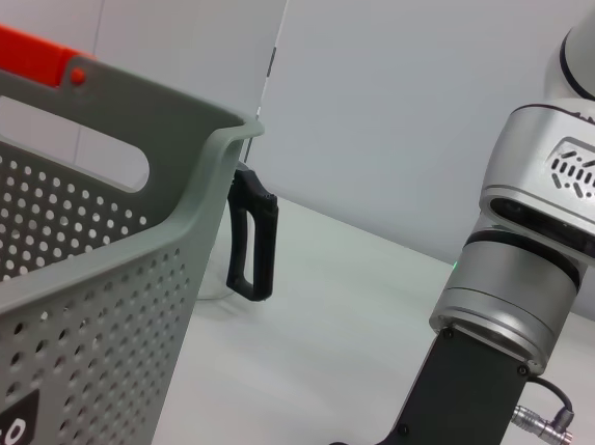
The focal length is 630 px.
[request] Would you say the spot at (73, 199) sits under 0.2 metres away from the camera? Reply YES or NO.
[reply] NO
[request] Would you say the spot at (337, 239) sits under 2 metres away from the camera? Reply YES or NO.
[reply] YES
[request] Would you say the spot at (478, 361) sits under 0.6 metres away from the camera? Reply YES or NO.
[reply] YES
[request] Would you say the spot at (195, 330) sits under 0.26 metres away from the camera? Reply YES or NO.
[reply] NO
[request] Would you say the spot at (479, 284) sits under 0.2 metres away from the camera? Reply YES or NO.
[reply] NO
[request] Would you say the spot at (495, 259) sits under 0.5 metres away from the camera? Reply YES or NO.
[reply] YES
